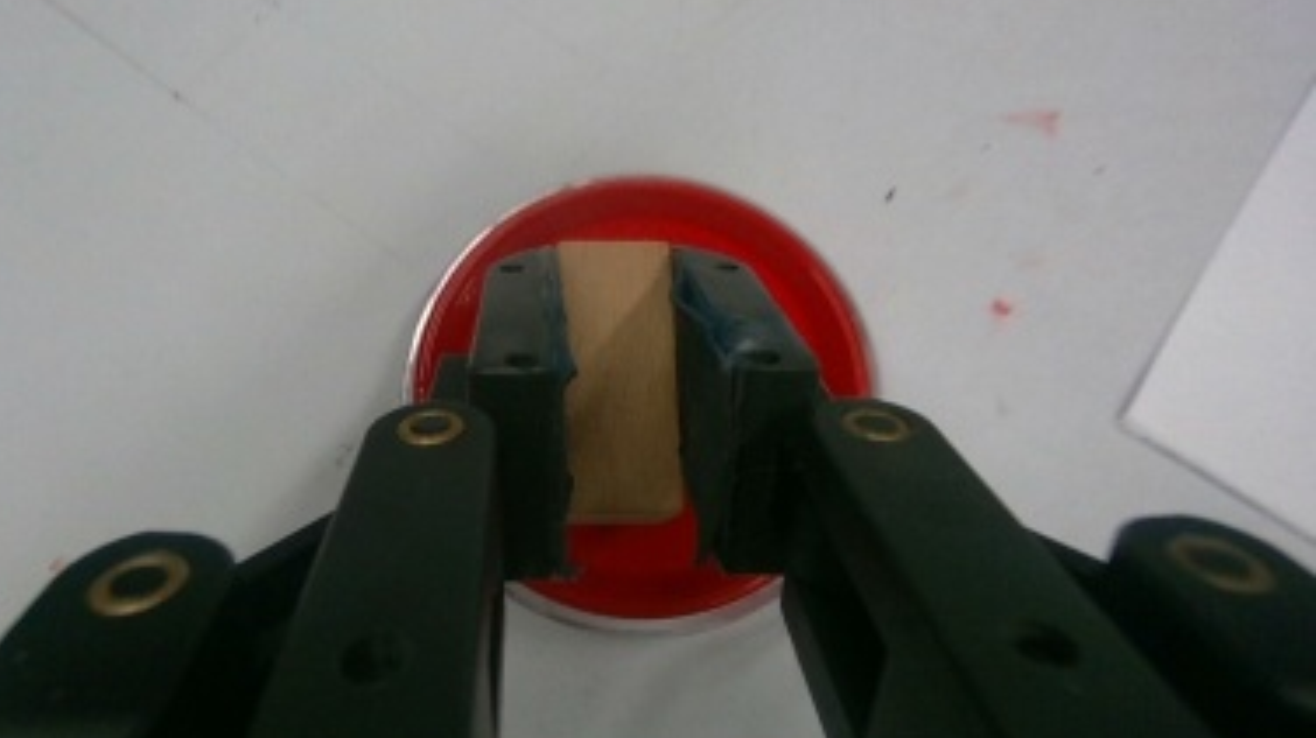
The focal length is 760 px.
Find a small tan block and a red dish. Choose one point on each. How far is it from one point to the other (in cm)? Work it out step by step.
Small tan block: pixel (617, 372), depth ≈ 10.3 cm
Red dish: pixel (785, 274), depth ≈ 13.1 cm
Gap in the image plane ≈ 3.5 cm
Depth gap = 13.1 - 10.3 = 2.8 cm
Straight-line distance = √(gap in the image plane² + depth gap²) = √(3.5² + 2.8²) = 4.5 cm
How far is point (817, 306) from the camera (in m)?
0.129
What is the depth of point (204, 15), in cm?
16.7
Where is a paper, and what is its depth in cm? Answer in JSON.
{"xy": [1244, 379], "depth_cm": 13.7}
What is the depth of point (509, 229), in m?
0.132
